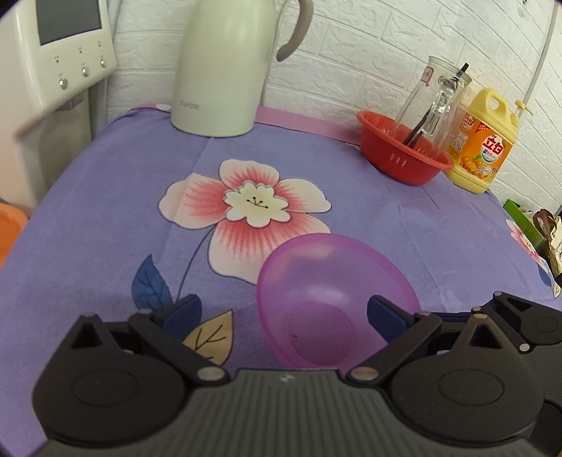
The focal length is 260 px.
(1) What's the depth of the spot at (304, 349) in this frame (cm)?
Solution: approx. 15.3cm
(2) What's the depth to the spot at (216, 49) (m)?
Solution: approx. 0.248m
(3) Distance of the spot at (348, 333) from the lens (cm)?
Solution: approx. 16.9cm
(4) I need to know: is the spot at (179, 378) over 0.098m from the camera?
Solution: no
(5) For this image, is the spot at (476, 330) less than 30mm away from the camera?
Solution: no
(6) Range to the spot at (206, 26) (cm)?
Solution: approx. 23.0cm
